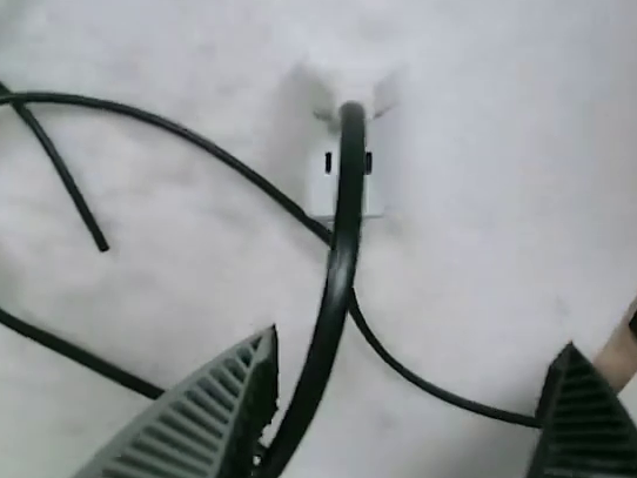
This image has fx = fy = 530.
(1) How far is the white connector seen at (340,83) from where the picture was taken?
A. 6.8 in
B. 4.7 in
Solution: A. 6.8 in
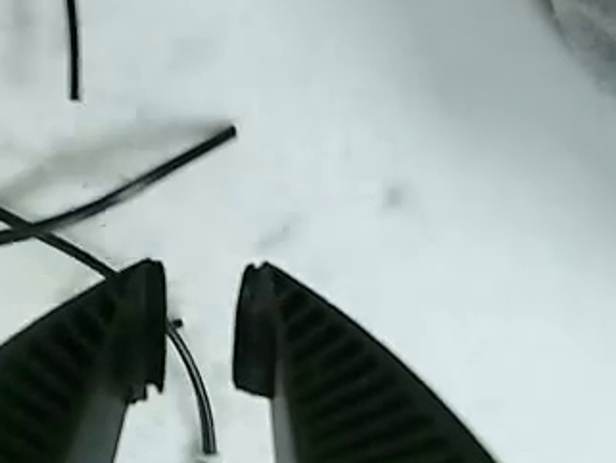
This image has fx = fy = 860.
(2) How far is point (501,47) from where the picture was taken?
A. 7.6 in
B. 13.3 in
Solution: B. 13.3 in
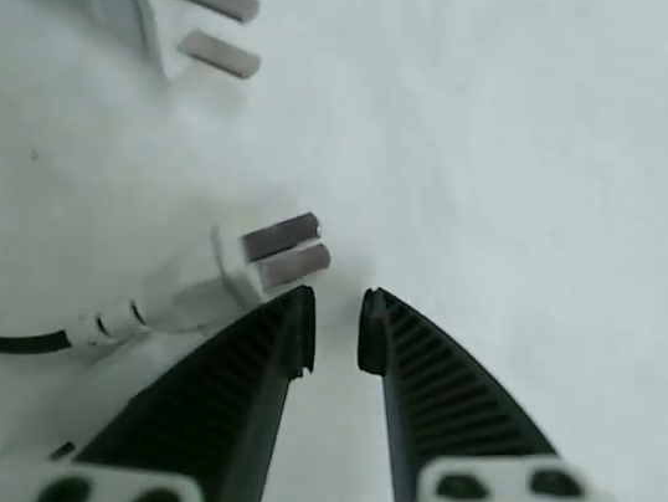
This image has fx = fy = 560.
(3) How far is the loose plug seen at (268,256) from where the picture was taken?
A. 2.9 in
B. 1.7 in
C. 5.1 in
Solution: C. 5.1 in
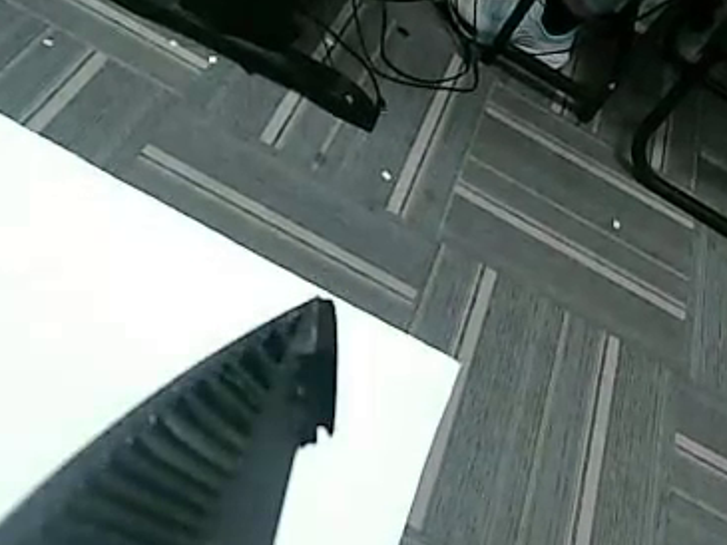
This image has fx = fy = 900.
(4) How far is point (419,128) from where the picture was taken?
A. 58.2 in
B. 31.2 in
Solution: A. 58.2 in
